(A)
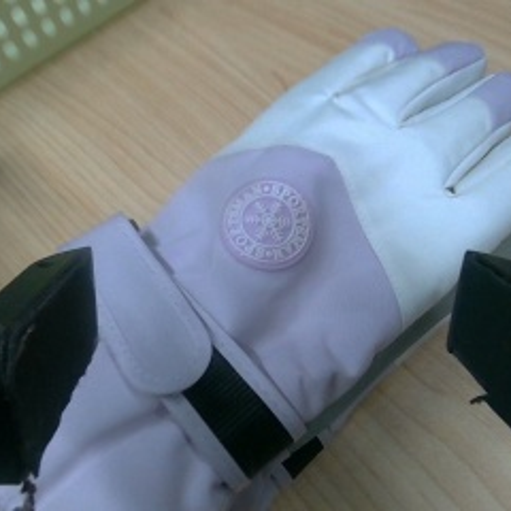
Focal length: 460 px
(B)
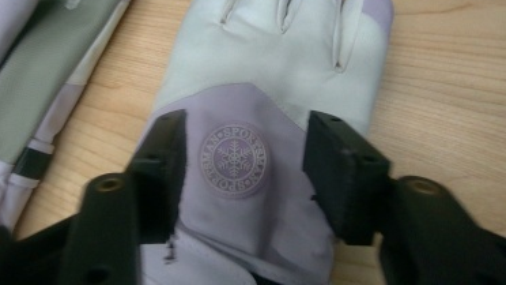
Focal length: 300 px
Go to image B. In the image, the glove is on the left.
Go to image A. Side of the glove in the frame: right.
